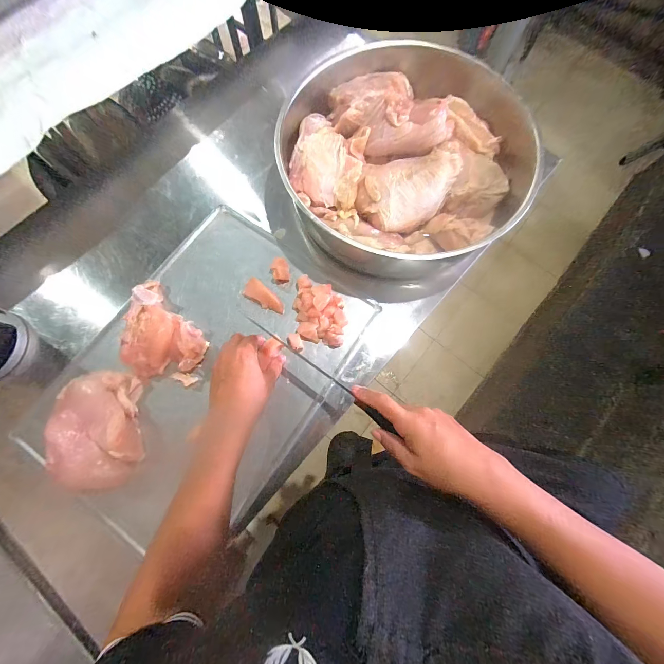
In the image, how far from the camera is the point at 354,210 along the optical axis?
1.452ft

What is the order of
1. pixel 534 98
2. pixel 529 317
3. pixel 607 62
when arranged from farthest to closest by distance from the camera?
pixel 534 98
pixel 607 62
pixel 529 317

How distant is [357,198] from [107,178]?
44.9 cm

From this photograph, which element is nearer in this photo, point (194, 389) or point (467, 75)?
point (194, 389)

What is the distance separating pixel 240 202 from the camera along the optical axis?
50.0cm

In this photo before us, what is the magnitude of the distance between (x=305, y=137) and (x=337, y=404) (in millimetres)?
407

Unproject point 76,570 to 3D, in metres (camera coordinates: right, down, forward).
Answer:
(-0.334, 0.312, 0.382)

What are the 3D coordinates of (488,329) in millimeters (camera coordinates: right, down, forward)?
(713, -13, 1332)

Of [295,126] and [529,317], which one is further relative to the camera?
[529,317]

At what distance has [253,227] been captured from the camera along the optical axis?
483 mm

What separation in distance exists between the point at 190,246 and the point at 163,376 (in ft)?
0.690

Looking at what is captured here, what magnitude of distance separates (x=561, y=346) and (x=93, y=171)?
61.92 inches

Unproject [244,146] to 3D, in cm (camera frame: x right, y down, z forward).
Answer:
(-16.1, -34.1, 53.8)

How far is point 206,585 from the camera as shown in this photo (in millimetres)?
280

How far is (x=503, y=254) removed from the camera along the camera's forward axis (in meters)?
1.258

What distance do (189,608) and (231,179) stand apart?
22.61 inches

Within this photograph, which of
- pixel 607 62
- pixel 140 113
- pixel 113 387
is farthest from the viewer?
pixel 607 62

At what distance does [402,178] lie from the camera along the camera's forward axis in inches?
16.70

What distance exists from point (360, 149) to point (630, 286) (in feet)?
3.950

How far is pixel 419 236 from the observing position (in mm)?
465

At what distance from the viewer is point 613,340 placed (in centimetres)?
106.3

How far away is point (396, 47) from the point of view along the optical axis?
0.472 metres

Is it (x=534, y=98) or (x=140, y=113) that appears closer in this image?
(x=140, y=113)
